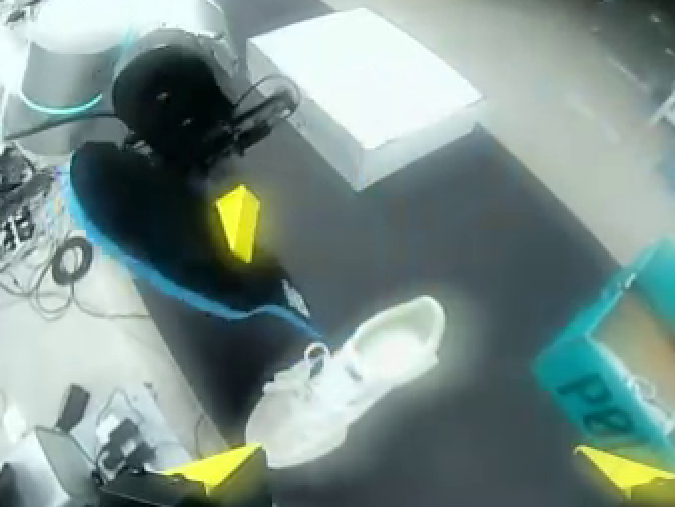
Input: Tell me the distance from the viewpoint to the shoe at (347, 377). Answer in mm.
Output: 417mm
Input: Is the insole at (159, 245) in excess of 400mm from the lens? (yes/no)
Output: No
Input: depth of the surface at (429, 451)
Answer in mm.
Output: 508mm
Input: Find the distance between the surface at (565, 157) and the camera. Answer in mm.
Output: 1934mm
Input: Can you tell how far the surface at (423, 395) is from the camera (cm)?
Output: 54.6cm
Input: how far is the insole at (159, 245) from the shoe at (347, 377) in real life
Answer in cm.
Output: 29.6cm
